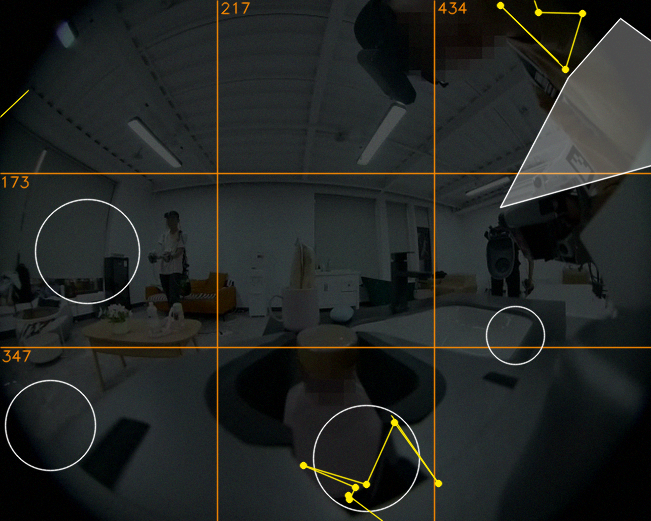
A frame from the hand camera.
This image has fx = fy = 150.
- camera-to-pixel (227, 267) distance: 2.70 m
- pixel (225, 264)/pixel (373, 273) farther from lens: Pixel (373, 273)
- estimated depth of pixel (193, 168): 2.18 m
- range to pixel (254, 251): 2.62 m
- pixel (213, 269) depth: 2.63 m
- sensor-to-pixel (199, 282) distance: 2.41 m
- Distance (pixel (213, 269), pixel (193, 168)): 2.06 m
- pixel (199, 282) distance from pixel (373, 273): 3.62 m
